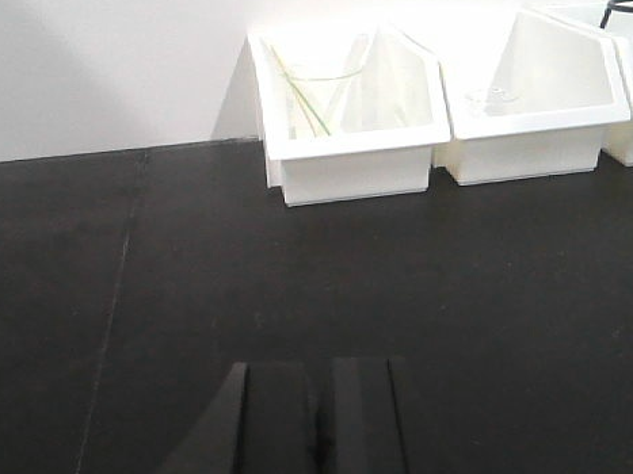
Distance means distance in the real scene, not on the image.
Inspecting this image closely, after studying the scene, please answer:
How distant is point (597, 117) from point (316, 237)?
26.8cm

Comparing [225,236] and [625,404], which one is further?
[225,236]

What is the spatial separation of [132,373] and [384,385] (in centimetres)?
33.2

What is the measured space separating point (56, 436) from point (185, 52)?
1.605 ft

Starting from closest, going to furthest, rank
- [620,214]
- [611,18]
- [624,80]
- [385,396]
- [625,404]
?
[385,396] → [625,404] → [620,214] → [624,80] → [611,18]

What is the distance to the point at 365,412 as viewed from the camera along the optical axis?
0.098m

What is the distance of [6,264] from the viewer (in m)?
0.540

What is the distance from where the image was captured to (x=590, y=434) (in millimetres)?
340

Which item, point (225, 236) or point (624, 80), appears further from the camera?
point (624, 80)

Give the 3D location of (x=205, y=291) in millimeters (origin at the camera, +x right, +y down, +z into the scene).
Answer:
(-81, 40, 486)

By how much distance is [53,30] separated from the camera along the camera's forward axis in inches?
27.95

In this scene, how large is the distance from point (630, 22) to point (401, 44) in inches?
9.46

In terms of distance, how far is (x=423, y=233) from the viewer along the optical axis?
0.544 meters

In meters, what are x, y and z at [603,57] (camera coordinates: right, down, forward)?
(0.257, -0.160, 0.604)

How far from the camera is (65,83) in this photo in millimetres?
736

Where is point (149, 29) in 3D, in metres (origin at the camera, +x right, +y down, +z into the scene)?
(-0.179, -0.224, 0.723)

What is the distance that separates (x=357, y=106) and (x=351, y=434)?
68.6cm

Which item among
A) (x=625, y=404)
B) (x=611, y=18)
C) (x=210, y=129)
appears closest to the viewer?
(x=625, y=404)

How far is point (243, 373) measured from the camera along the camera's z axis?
0.360 feet

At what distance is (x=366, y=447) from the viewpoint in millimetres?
90

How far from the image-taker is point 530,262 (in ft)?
1.621

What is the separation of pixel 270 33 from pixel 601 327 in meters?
0.485

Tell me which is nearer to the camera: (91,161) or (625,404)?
(625,404)
